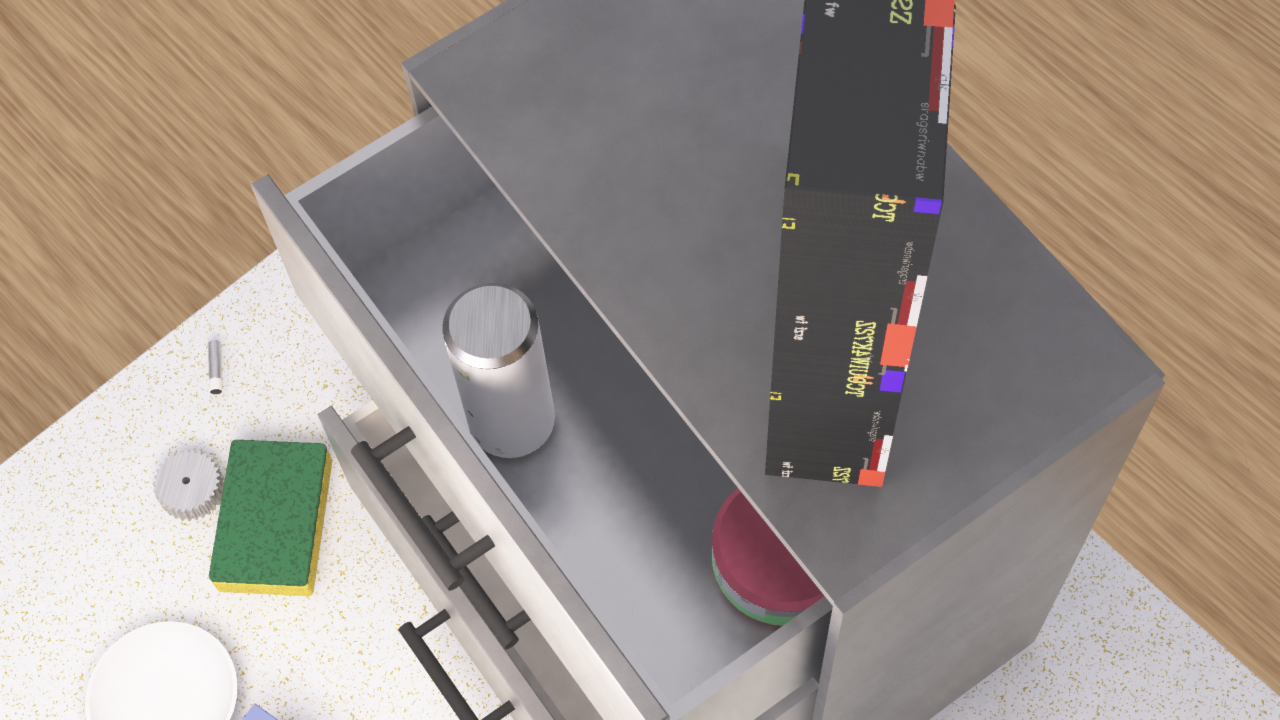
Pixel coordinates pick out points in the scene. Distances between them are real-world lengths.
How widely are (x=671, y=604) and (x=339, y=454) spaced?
36.7 centimetres

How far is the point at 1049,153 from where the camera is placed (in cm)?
236.3

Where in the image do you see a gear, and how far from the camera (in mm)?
(188, 485), 1471 mm

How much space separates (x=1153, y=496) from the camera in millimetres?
2163

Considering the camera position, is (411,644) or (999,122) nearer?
(411,644)

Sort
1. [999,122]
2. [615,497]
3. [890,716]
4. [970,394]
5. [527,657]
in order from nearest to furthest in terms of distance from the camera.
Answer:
1. [970,394]
2. [615,497]
3. [890,716]
4. [527,657]
5. [999,122]

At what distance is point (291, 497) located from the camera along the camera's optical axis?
1453 millimetres

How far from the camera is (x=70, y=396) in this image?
2262mm

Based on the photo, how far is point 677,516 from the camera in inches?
44.92

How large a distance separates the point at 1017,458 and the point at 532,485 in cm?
30.6

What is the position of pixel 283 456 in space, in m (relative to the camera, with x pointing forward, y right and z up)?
(1.468, -0.274, -0.074)

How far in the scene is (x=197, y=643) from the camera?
1.42 meters

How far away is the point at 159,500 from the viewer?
1.47 metres

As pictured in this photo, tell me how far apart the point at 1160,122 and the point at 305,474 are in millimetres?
1342

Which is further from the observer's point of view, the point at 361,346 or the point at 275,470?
the point at 275,470

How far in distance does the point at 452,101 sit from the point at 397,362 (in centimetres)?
16.4

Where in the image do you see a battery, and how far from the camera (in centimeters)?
(215, 367), 152.5 centimeters

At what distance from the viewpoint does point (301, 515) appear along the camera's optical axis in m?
1.45

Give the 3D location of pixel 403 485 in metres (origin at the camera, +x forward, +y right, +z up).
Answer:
(1.475, -0.182, -0.097)
